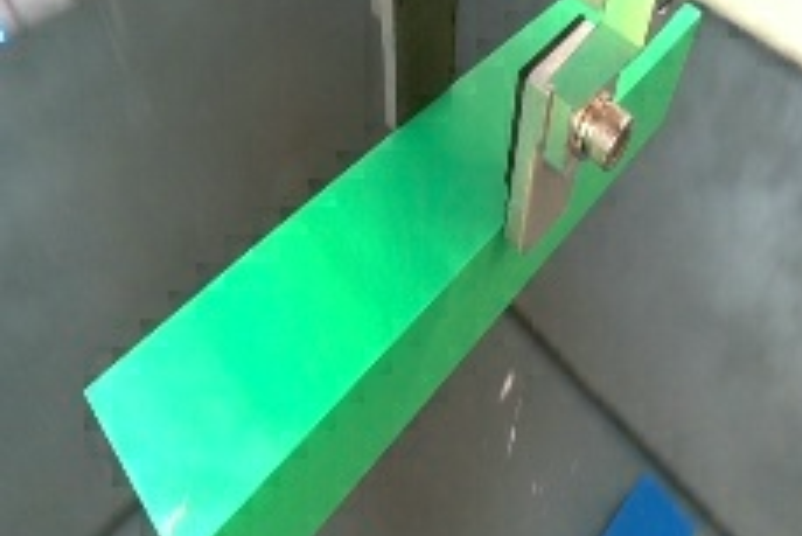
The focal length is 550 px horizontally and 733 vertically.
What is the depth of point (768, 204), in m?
0.336
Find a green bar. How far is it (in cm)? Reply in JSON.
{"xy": [243, 418], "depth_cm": 12.7}
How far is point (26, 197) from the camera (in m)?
0.295
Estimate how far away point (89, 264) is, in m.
0.313
